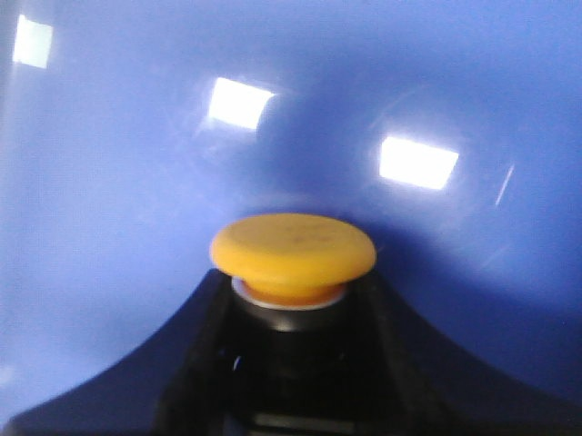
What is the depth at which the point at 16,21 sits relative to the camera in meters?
0.122

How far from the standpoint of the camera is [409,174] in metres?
0.123

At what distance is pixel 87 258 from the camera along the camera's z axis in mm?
137

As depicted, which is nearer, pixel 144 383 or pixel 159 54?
pixel 144 383

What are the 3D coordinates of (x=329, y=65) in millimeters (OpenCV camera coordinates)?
(10, -36, 120)

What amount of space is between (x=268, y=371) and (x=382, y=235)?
50 mm

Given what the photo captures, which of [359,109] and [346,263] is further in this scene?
[359,109]

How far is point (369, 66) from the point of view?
0.119 m

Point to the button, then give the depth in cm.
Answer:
[293,255], 9.8 cm

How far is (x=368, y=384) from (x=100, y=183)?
9.3 cm

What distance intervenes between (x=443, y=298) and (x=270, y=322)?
0.057m

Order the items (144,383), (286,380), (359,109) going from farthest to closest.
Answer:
(359,109) > (286,380) > (144,383)

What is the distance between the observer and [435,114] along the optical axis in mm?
120

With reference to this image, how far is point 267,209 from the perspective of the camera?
0.422ft

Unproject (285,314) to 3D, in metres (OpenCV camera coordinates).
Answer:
(-0.001, 0.025, 0.096)

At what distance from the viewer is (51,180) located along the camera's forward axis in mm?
133

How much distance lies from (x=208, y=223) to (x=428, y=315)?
69mm

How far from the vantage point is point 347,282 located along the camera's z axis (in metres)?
0.108
